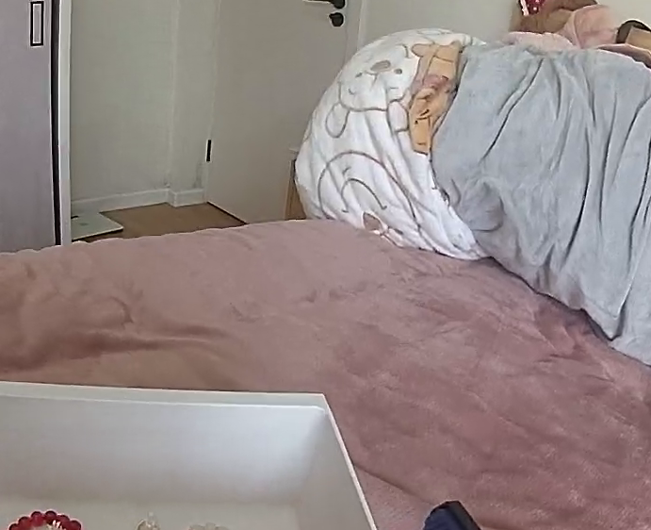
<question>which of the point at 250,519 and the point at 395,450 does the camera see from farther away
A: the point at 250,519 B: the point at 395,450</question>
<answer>B</answer>
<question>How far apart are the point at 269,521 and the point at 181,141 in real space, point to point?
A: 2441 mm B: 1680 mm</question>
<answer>A</answer>
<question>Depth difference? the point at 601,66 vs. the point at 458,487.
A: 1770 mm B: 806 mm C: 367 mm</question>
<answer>C</answer>
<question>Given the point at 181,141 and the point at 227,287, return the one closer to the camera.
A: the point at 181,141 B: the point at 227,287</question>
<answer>B</answer>
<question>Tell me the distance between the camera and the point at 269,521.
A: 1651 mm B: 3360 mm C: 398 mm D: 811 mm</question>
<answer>C</answer>
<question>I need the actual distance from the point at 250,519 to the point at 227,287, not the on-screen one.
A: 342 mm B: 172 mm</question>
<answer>A</answer>
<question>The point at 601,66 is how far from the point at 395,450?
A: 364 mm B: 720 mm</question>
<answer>B</answer>
